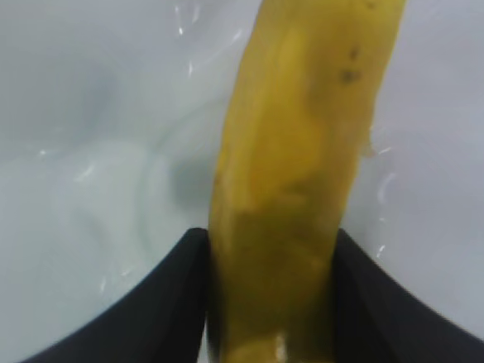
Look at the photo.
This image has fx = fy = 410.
What move in the plane perpendicular to the gripper's axis makes the tool tip face the banana located at (299, 147) head-on? Answer in a sentence.
The end effector points straight at the banana located at (299, 147) after shifting 0.3 in to the right and 1.6 in up.
the depth at the banana located at (299, 147)? Answer in a sentence.
In camera coordinates, the banana located at (299, 147) has a depth of 3.5 in.
